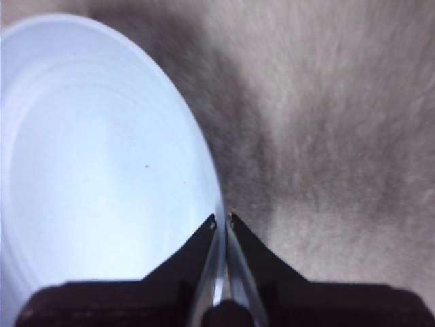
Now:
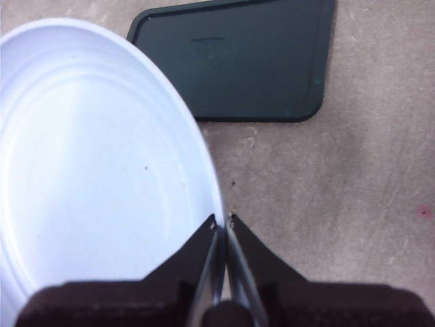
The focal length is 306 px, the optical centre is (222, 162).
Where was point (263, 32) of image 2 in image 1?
out of view
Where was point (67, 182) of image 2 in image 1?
out of view
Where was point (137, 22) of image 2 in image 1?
out of view
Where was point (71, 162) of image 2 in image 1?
out of view
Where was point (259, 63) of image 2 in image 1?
out of view
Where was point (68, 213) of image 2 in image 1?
out of view
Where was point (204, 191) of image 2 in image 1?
moved
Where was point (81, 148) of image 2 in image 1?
out of view
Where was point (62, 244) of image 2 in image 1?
out of view
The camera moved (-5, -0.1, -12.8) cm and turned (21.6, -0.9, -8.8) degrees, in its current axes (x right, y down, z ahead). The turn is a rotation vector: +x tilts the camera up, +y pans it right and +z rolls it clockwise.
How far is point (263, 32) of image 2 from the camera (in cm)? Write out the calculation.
In image 1: out of view, so can't triangulate
Depth ≈ 34.4 cm
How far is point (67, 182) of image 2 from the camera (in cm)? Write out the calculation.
In image 1: out of view, so can't triangulate
Depth ≈ 18.7 cm
